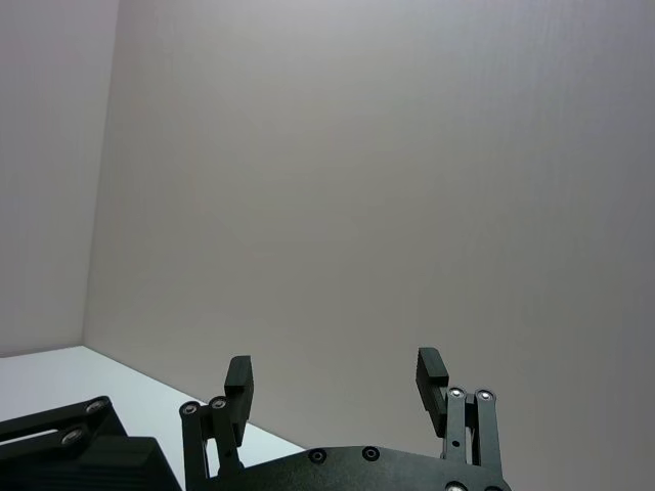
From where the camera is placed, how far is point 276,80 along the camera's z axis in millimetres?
541

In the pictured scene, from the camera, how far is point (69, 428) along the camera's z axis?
9.2cm

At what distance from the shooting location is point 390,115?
46.2 centimetres

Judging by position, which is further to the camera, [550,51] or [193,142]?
[193,142]

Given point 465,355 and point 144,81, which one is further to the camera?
point 144,81

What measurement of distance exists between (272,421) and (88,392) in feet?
0.872

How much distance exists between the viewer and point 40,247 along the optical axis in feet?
2.131

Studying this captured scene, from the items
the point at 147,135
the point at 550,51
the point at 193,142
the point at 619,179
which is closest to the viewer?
the point at 619,179

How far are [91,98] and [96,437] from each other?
74.2cm

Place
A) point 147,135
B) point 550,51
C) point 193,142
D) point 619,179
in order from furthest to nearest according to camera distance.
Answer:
point 147,135, point 193,142, point 550,51, point 619,179

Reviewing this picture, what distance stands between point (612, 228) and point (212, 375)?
1.716 ft

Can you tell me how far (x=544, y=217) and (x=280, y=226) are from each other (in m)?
0.309

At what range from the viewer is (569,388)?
0.371 metres

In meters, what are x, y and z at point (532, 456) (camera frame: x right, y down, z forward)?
(0.201, 0.205, 0.387)

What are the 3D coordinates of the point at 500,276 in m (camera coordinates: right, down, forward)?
(0.176, 0.031, 0.403)

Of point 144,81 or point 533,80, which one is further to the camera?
point 144,81

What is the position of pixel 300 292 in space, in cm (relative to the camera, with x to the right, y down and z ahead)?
(-3.2, 6.0, 52.1)

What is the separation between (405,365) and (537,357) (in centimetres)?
13.6

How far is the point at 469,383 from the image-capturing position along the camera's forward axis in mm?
418

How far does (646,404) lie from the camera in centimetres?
34.1

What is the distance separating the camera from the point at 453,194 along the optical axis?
427mm

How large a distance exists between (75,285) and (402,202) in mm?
598

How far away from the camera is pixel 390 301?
0.463 metres
